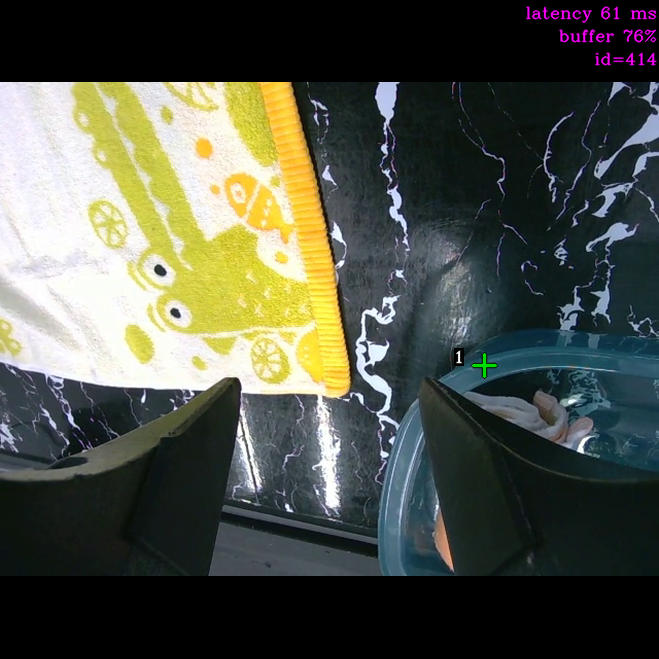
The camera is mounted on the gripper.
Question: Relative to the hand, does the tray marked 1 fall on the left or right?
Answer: Relative to the end effector, the tray marked 1 falls on the right.

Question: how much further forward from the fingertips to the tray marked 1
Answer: The remaining forward travel before the fingers are even with the tray marked 1 is 0.020 metres.

